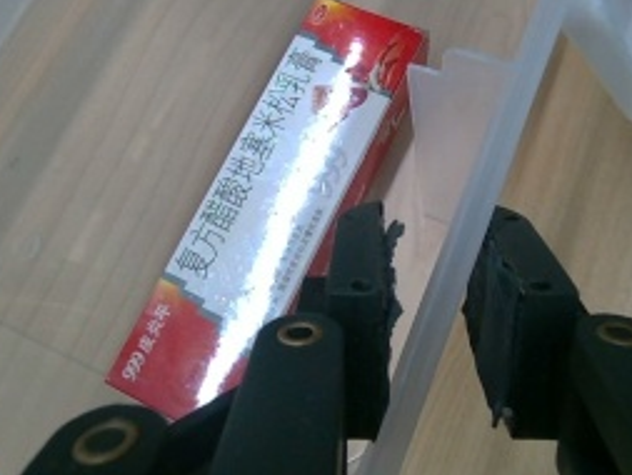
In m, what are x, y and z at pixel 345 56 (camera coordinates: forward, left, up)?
(0.179, -0.010, 0.060)

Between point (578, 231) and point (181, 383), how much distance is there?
13.6cm

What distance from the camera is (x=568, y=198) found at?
17.9cm

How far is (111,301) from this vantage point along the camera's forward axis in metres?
0.202

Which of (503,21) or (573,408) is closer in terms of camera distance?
(573,408)

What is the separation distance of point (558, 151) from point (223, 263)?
121mm

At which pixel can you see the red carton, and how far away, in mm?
(281, 196), 171 mm

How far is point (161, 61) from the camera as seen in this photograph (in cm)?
22.5

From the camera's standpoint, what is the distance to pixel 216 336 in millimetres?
165

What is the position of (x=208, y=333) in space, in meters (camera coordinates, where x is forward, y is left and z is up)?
(0.166, 0.031, -0.028)

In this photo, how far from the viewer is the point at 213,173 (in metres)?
0.207

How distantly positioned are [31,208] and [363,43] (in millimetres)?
142

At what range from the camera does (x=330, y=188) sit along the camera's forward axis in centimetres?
16.8

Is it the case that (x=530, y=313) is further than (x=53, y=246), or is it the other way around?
(x=53, y=246)

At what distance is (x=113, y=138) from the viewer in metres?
0.220

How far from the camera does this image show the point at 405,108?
18.4cm

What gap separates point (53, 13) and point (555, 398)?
25.5cm

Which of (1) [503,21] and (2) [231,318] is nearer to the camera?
(2) [231,318]
